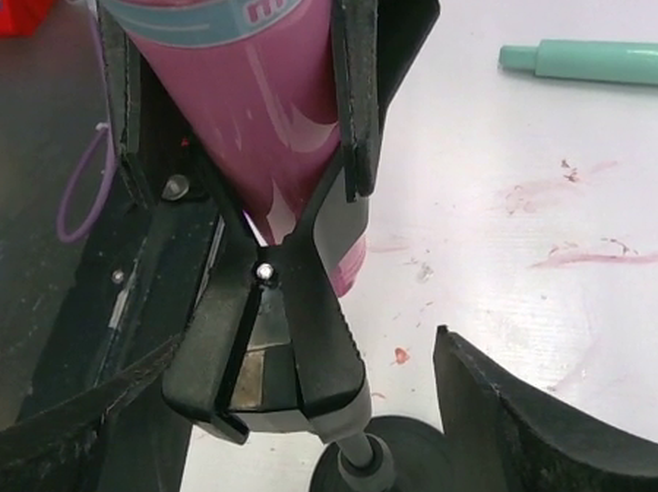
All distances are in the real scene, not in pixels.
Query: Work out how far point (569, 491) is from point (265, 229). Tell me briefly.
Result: That's roughly 4 in.
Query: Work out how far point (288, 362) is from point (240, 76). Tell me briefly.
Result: That's roughly 2 in.
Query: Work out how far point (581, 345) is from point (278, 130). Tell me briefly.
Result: That's roughly 14 in.
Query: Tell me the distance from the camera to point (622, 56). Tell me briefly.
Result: Roughly 20 in from the viewpoint.
